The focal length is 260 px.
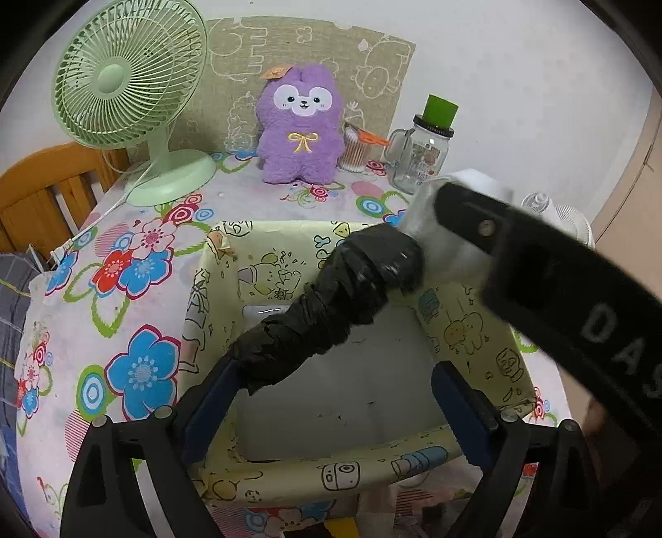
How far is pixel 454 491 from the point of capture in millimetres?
151

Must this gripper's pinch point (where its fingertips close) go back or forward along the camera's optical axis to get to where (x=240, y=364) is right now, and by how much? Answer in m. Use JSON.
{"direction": "back", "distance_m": 0.026}

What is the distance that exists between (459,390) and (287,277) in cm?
14.7

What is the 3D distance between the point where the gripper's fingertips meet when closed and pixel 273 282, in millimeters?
90

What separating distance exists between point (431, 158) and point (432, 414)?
1.250 feet

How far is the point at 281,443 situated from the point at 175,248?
0.788ft

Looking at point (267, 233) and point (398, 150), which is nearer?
point (267, 233)

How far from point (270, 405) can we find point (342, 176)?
381 millimetres

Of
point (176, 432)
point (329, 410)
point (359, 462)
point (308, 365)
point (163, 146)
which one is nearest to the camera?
point (176, 432)

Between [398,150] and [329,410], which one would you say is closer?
[329,410]

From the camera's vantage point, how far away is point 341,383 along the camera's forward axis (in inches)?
7.74

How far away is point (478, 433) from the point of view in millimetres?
62

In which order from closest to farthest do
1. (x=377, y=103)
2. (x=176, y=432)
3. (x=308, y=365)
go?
(x=176, y=432), (x=308, y=365), (x=377, y=103)

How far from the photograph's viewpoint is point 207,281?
13.1cm

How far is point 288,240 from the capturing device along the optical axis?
168 mm

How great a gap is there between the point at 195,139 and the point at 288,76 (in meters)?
0.23

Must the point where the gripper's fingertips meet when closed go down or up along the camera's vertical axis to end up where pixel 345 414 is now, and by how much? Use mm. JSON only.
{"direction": "down", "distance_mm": 63}

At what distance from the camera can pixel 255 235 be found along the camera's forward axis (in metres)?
0.16

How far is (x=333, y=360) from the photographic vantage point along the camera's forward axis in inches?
8.18

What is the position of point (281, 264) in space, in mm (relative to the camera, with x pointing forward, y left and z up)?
(182, 38, 18)

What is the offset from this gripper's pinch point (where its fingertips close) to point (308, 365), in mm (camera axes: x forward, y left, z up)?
(71, 21, -28)

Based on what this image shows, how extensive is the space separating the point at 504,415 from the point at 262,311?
196 mm

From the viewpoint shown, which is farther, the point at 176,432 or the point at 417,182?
the point at 417,182

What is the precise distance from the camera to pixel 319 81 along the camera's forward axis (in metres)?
0.31

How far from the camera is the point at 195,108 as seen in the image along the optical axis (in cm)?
33.5

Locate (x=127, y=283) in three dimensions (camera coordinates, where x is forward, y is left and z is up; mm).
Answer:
(215, 230, 6)

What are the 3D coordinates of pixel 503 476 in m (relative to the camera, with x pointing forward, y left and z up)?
(0.039, -0.042, -0.046)
